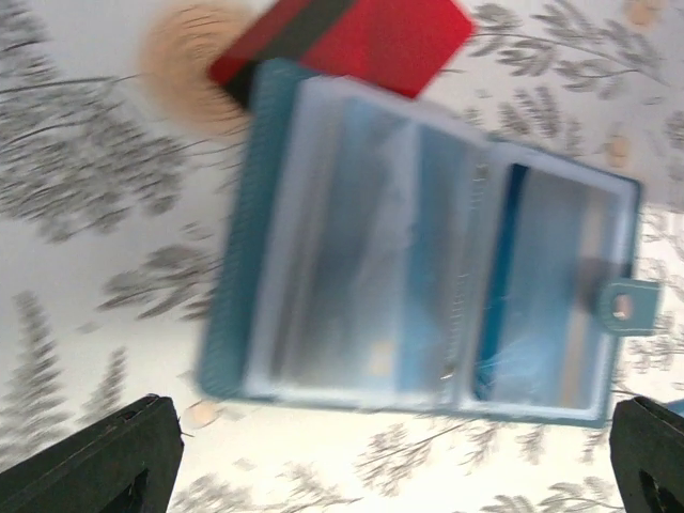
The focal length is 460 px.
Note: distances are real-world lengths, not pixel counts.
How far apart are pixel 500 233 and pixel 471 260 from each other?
0.01m

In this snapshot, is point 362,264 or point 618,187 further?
point 618,187

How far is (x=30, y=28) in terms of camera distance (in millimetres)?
133

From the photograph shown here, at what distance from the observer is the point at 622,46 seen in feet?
0.61

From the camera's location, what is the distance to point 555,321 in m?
0.17

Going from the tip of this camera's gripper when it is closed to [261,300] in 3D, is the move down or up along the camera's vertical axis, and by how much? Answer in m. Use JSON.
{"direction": "up", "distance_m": 0.021}

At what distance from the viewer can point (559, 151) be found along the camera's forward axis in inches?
6.98

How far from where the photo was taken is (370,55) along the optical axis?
157 mm

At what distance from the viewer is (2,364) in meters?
0.13

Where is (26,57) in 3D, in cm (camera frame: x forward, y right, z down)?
(13.3, -8.5, -5.4)

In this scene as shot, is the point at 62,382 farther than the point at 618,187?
No

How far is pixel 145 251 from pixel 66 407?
1.89 inches

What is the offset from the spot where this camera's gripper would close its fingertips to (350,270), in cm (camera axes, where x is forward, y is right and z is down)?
(4.2, -0.9, -3.0)

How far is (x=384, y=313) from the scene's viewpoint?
0.14 meters

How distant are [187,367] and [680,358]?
208 mm

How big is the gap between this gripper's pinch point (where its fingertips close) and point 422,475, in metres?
0.08

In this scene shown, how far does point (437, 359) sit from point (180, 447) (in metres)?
0.08

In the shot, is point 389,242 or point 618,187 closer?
point 389,242

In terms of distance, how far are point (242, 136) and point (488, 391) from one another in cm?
11.8

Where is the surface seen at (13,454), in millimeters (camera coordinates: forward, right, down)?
(133, -88, 53)

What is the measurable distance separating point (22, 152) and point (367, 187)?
94 mm

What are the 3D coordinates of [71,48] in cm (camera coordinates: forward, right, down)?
(13.5, -7.5, -5.8)

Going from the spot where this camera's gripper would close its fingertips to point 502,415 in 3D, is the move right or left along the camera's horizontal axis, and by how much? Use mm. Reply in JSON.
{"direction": "right", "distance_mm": 50}

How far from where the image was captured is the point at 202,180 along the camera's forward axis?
0.14 m

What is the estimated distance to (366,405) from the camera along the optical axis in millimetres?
142
